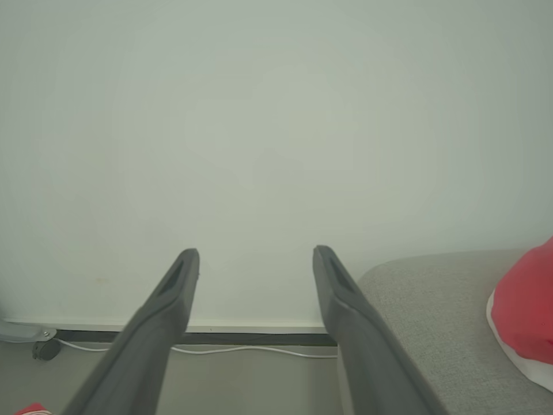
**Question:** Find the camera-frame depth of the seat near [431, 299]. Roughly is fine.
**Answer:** 35 centimetres

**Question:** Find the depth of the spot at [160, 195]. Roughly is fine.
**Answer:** 58 centimetres

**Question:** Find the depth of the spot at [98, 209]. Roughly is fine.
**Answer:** 60 centimetres

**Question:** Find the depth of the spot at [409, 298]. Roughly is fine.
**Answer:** 36 centimetres

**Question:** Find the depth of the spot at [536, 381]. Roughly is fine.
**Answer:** 23 centimetres

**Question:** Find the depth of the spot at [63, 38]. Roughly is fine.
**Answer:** 47 centimetres

